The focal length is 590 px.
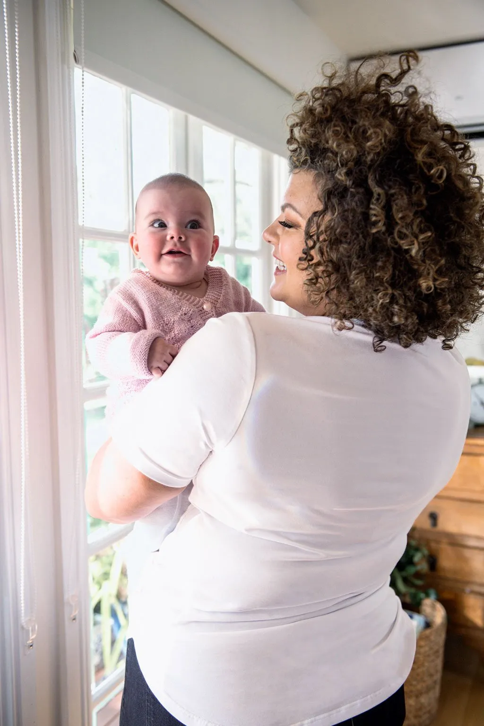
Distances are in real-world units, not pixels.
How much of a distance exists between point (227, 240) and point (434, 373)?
57.3 inches

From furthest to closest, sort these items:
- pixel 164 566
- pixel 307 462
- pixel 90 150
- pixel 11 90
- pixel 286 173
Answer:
1. pixel 286 173
2. pixel 90 150
3. pixel 11 90
4. pixel 164 566
5. pixel 307 462

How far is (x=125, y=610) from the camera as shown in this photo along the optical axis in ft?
5.46

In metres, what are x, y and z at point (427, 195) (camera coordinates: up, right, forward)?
(0.20, 0.22, 0.69)

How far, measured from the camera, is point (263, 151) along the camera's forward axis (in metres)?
2.30

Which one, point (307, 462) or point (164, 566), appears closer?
point (307, 462)

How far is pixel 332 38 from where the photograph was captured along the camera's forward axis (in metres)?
2.47

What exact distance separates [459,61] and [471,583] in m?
2.30

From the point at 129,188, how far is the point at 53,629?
1031 millimetres

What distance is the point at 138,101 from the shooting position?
1528 mm

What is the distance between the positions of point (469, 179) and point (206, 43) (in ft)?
3.73

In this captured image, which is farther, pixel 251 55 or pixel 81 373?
pixel 251 55

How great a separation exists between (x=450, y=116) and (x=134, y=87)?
1.71 metres

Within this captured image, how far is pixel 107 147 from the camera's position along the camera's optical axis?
4.68ft

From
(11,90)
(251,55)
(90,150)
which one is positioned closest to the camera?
(11,90)

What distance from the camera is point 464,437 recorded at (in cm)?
87

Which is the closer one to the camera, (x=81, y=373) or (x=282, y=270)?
(x=282, y=270)

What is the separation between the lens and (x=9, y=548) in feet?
3.39

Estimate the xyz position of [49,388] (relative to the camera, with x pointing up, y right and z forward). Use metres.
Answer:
(-0.05, -0.37, 1.12)

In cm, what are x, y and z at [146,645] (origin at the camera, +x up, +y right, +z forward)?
(-40, -14, 84)

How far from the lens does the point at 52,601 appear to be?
3.85 ft

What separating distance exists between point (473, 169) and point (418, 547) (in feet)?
7.07

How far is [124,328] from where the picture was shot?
1050 millimetres
